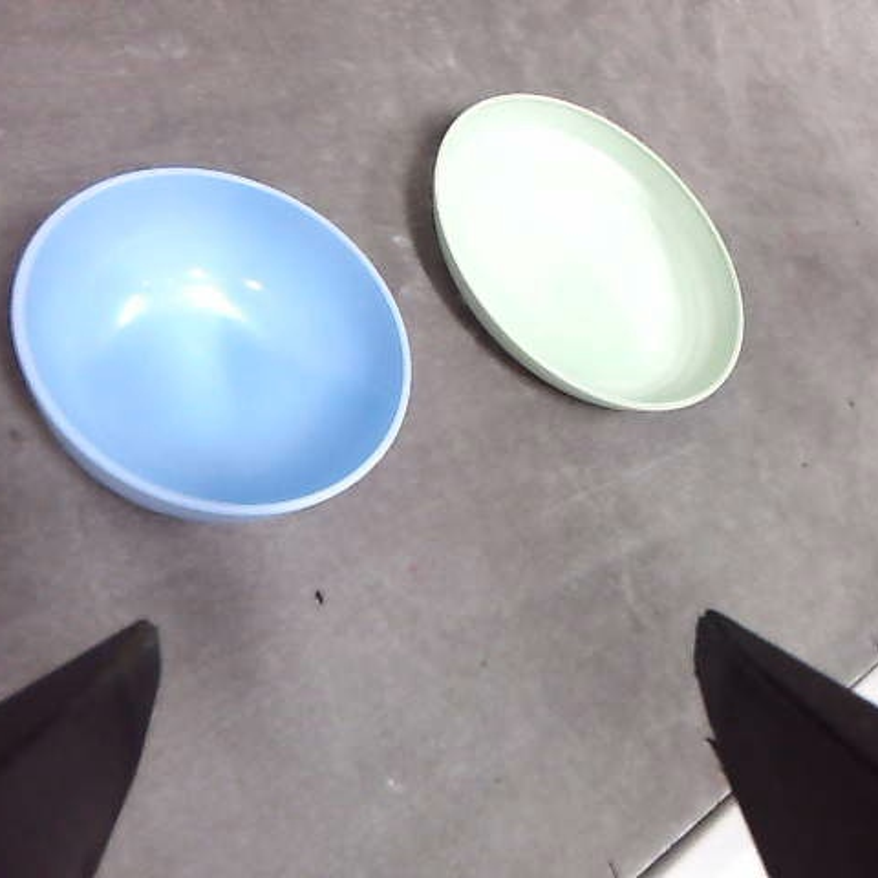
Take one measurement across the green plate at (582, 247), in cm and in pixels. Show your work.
Physical span ~ 19.9 cm
Edges: (454, 124), (716, 387)
Span in pixels = sqrt((716 - 454)**2 + (387 - 124)**2) = 371 px
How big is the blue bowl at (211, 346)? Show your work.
Physical span ~ 13.8 cm
Edges: (15, 343), (406, 343)
Span in pixels = 406 - 15 = 391 px
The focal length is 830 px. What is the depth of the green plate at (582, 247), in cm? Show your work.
Depth = focal length * physical span / span in pixels = 830 * 19.9 / 371 = 44.5 cm
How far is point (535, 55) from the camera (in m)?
0.540
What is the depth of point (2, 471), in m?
0.289
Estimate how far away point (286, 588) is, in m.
0.318
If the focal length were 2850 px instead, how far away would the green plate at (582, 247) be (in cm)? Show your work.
Depth = focal length * physical span / span in pixels = 2850 * 19.9 / 371 = 152.9 cm
